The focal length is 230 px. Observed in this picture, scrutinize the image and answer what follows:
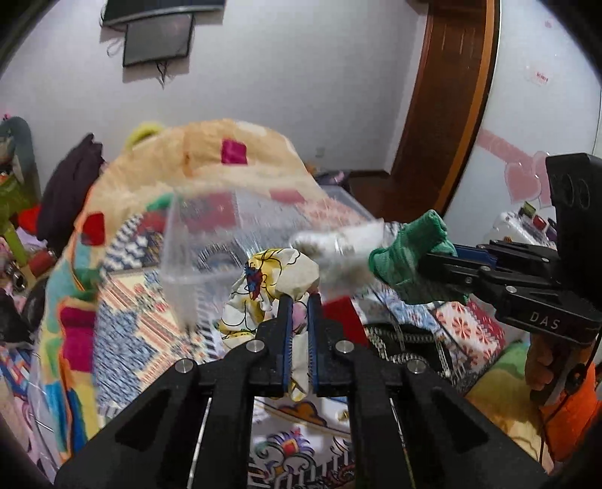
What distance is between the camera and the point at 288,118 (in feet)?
4.828

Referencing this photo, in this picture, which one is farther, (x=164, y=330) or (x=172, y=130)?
(x=172, y=130)

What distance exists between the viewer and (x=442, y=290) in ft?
0.463

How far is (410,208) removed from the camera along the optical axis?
1.891m

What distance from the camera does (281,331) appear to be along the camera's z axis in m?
0.091

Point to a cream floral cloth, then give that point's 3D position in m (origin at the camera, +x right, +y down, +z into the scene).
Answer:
(271, 278), at (-0.017, 0.020, 0.130)

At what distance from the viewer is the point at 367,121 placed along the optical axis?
5.842 ft

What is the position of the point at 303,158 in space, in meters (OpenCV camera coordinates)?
(0.012, -0.671, 1.755)

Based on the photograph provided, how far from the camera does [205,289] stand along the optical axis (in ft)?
0.580

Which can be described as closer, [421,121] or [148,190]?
[148,190]

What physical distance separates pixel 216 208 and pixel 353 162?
1855 mm

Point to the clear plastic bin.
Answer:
[211, 230]

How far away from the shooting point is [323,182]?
145.0cm

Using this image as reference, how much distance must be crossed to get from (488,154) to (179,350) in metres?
1.358

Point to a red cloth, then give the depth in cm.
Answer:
(342, 312), 17.2 cm

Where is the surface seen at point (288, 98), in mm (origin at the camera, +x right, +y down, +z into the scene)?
(-93, -992, 1364)

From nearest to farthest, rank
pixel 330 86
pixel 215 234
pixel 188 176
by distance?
pixel 215 234, pixel 188 176, pixel 330 86

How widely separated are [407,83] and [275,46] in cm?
132.9

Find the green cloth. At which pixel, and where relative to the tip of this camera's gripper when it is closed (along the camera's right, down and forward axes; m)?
(410, 256), offset (0.077, -0.025, 0.020)

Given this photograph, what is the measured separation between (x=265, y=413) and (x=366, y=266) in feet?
0.595

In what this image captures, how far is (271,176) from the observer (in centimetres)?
65.3
